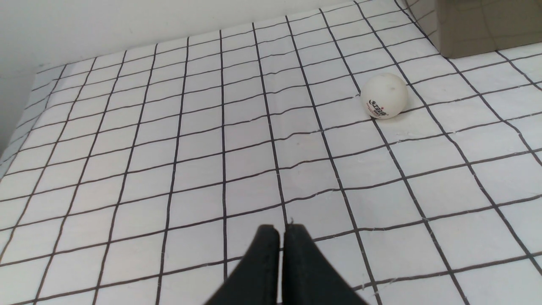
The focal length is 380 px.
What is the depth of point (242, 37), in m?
0.513
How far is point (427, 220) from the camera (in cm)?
26.1
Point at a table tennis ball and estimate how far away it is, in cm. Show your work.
Position in the image: (384, 93)
Endpoints: (375, 76), (394, 115)
Apparent size = √((394 - 375)² + (115 - 76)²) = 43 px
Actual size ≈ 3.8 cm
Distance = focal length × actual size / apparent size = 380 × 3.8 / 43 = 33.6 cm
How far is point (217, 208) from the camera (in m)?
0.301
